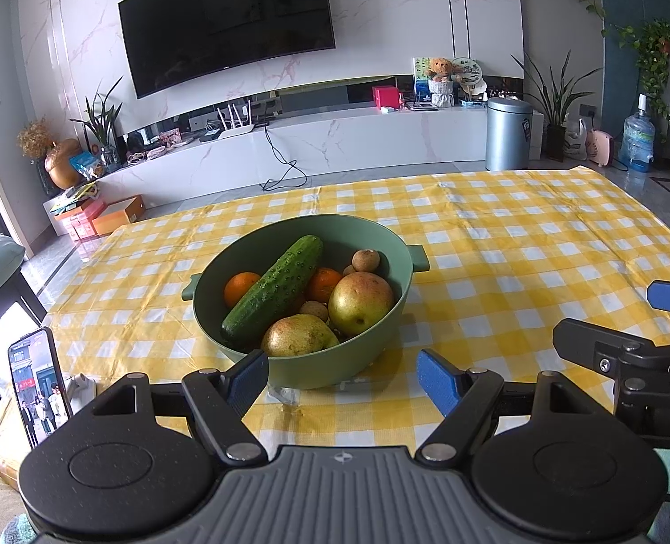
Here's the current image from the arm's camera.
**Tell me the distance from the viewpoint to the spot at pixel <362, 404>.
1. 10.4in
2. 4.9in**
1

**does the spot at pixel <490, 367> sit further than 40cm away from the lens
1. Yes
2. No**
2

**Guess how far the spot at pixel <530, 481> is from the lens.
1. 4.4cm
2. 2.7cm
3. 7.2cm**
1

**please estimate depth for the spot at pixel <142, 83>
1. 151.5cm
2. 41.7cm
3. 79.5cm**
1

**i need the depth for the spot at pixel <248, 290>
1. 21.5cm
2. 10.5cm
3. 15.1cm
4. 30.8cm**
4

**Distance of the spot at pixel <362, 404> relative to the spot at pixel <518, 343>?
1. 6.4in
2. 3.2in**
1

